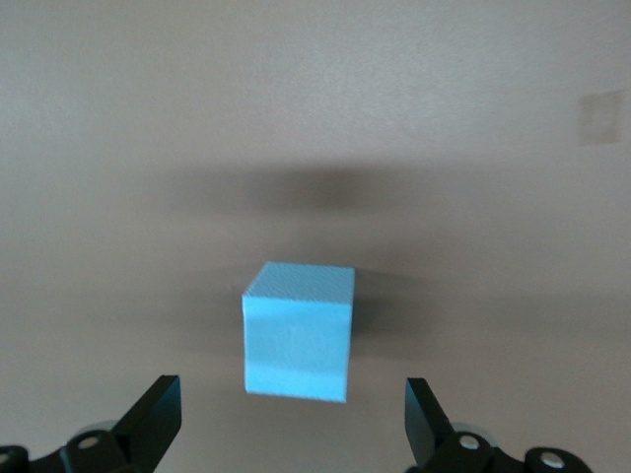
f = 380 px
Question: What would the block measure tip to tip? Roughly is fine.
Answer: 3 inches.

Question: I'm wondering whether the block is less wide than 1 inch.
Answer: No.

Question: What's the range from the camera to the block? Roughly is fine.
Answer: 8 inches.

